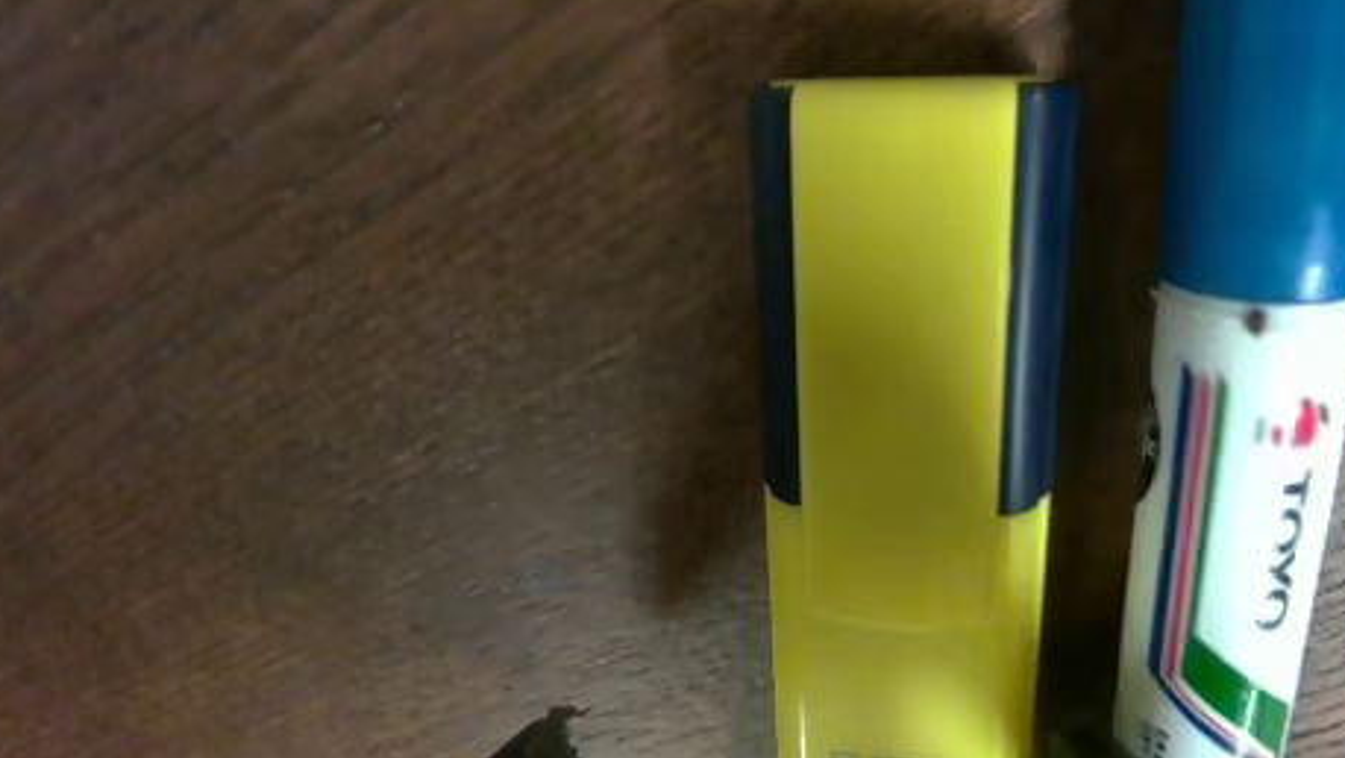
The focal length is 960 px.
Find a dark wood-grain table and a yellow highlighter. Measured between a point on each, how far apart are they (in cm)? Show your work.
Dark wood-grain table: pixel (271, 274), depth ≈ 9.4 cm
Yellow highlighter: pixel (897, 480), depth ≈ 7.4 cm
Gap in the image plane ≈ 6.3 cm
Depth gap = 9.4 − 7.4 = 2.0 cm
Total distance = √(gap in the image plane² + depth gap²) = √(6.3² + 2.0²) = 6.6 cm
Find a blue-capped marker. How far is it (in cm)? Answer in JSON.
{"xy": [1281, 186], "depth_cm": 6.4}
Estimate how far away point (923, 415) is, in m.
0.072
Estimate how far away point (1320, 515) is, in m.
0.073
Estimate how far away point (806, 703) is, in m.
0.085
